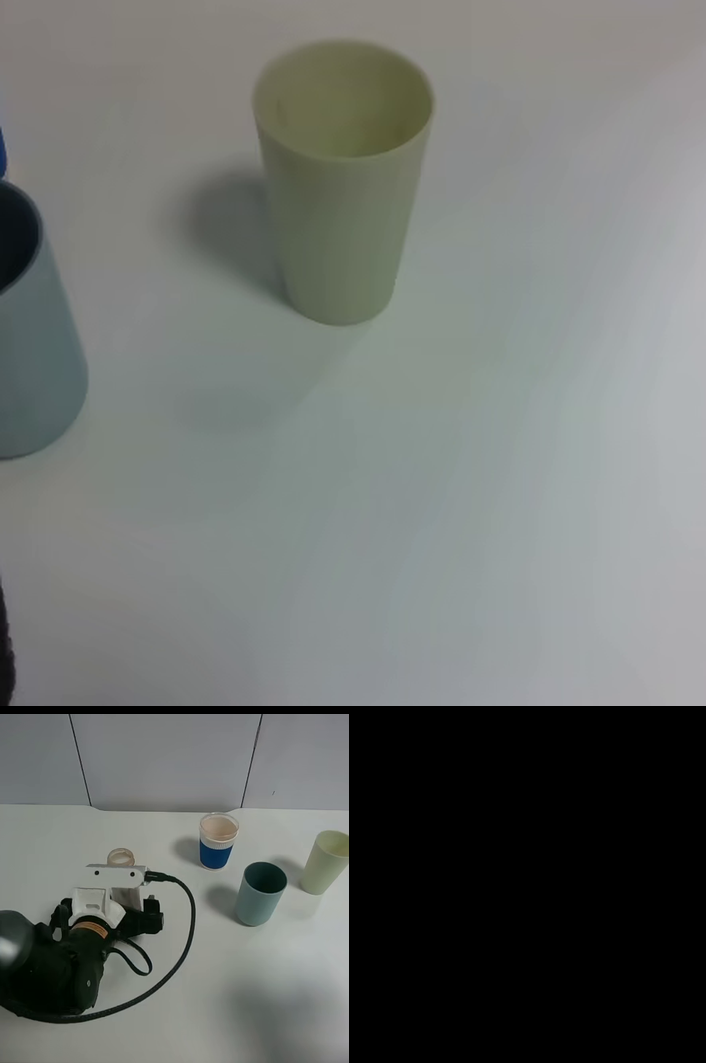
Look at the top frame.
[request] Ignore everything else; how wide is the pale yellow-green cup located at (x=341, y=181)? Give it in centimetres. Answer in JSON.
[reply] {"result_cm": 6.3}
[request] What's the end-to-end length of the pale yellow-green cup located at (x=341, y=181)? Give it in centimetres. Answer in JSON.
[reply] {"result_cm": 12.1}
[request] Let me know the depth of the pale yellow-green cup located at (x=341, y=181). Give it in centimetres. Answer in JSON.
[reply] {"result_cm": 35.9}
